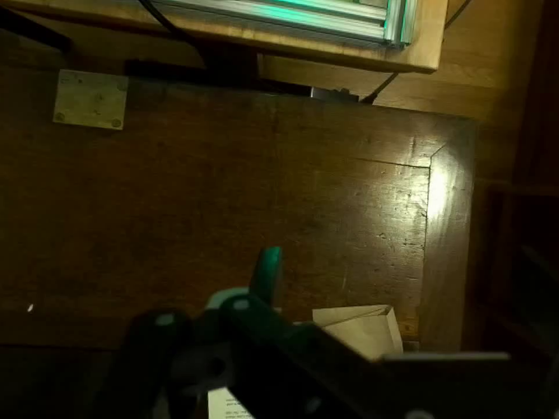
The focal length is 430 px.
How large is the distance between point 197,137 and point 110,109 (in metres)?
0.10

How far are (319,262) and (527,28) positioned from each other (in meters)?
1.21

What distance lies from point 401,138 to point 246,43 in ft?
0.74

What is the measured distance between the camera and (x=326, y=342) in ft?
0.31

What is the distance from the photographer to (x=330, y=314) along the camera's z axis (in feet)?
1.73

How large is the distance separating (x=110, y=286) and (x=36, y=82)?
24.8cm

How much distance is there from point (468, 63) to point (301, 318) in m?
1.11

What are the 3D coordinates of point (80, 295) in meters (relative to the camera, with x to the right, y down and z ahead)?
(-0.234, 0.103, 0.529)

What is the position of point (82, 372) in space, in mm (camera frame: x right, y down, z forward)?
(-233, 195, 533)

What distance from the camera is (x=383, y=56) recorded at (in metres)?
0.54

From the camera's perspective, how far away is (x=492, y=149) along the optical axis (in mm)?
1307

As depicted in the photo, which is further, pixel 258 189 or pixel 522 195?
pixel 522 195

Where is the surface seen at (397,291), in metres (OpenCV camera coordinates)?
(0.150, 0.104, 0.529)

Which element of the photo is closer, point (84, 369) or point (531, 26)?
point (84, 369)

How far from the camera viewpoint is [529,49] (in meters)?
1.28

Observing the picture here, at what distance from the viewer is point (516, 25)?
4.162ft

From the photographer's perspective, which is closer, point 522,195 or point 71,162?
point 71,162

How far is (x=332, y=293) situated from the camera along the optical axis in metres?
0.53

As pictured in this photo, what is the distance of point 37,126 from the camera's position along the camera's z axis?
0.52 metres

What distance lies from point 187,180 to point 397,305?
0.991 ft

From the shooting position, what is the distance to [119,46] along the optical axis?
1.23 m
